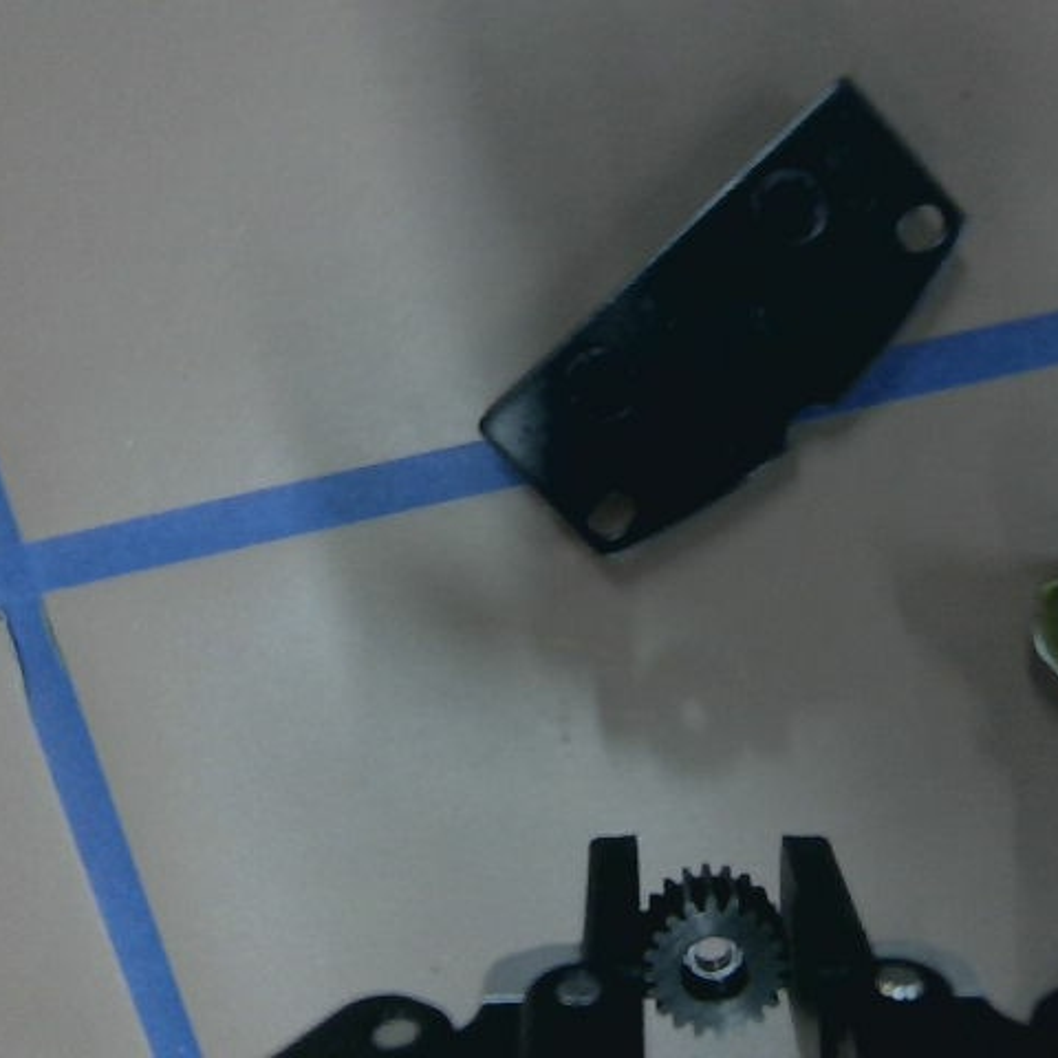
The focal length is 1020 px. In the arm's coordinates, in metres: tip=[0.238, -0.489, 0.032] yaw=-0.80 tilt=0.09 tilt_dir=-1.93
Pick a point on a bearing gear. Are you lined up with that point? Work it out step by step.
Bearing gear: at (713, 962)
Spot straight below the gripper: (708, 898)
Gap right in the picture ≈ -0.001 m
Gap up in the picture ≈ -0.006 m
Picture right, in the arm's axes = (cos(yaw), sin(yaw)) = (cos(-0.80), sin(-0.80)) = (0.697, -0.717)
Picture up, in the arm's axes = (-sin(yaw), cos(yaw)) = (0.717, 0.697)
Move = gap right · picture right + gap up · picture up = -0.001 · (0.697, -0.717) + (-0.006) · (0.717, 0.697) = (-0.005, -0.003) m
Goal = tip + move = (0.238, -0.489) + (-0.005, -0.003) = (0.233, -0.492) m
Distance to move = √((-0.005)² + (-0.003)²) = 0.006 m
Lined up (within 0.02 m)? 0.006 < 0.02, so yes
